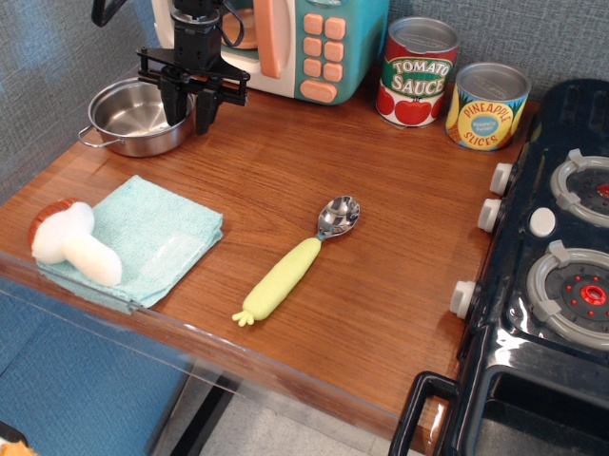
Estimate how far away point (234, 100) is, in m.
0.522
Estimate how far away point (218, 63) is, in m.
0.518
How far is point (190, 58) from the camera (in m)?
0.497
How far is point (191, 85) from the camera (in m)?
0.522
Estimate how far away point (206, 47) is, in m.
0.489
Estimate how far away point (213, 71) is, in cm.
50.5
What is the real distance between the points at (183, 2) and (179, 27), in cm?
2.2
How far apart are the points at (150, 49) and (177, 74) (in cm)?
3.1
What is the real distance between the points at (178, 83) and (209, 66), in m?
0.035
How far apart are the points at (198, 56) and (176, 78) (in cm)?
4.0
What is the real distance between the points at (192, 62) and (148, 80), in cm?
5.4
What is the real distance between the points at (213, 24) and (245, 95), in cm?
6.8
